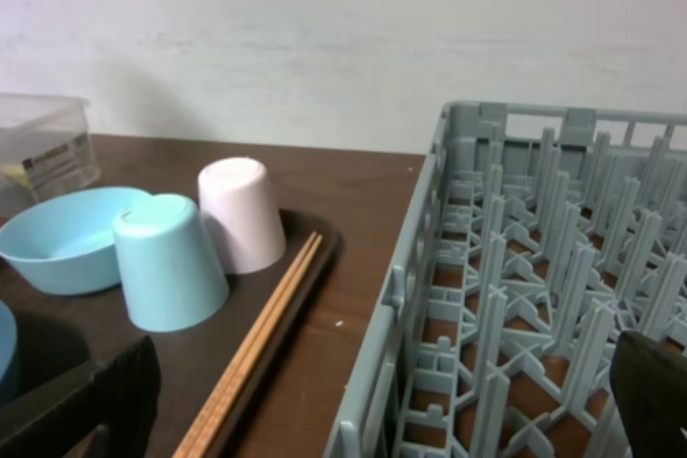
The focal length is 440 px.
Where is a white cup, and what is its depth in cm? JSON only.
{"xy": [237, 203], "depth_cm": 35.8}
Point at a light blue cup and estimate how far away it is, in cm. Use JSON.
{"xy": [175, 285], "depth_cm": 31.3}
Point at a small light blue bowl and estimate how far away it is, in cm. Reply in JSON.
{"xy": [53, 241], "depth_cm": 40.4}
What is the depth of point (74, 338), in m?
0.321
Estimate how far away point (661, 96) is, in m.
0.531
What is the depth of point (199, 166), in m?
0.588
